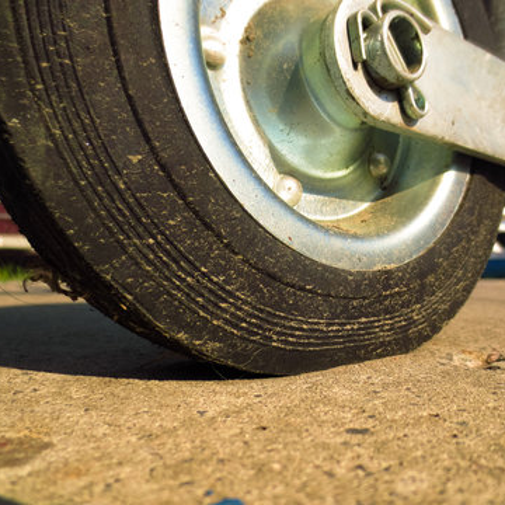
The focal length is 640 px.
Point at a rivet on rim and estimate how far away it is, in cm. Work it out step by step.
Pixel: (212, 48)
Endpoints: (206, 28), (218, 68)
Apparent size = √((218 − 206)² + (68 − 28)²) = 42 px
Physical size ≈ 1.2 cm
Depth = focal length × physical size ÷ apparent size = 640 × 1.2 ÷ 42 = 18.3 cm
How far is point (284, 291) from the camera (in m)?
0.18
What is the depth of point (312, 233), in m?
0.19
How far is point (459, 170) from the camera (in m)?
0.21
